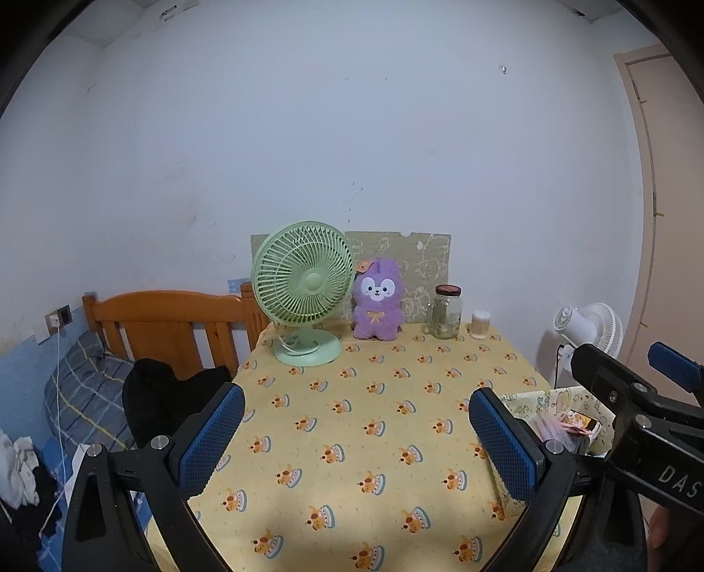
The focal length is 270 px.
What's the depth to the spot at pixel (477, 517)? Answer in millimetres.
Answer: About 241 millimetres from the camera.
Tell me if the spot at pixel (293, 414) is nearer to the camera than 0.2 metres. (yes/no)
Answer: No.
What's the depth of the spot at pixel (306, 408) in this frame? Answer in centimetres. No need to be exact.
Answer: It's about 47 centimetres away.
